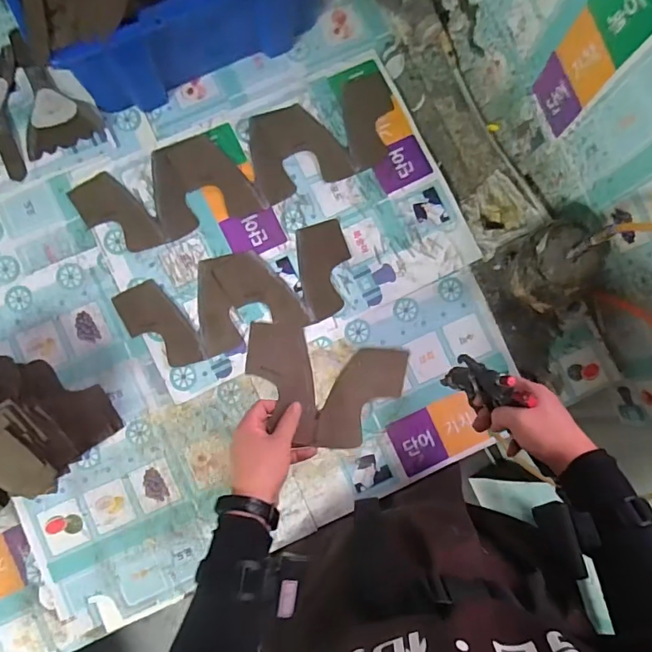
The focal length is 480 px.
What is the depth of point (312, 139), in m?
0.73
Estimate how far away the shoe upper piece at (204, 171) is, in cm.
71.8
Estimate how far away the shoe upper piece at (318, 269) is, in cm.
71.5
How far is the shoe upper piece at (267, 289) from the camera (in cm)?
70.7
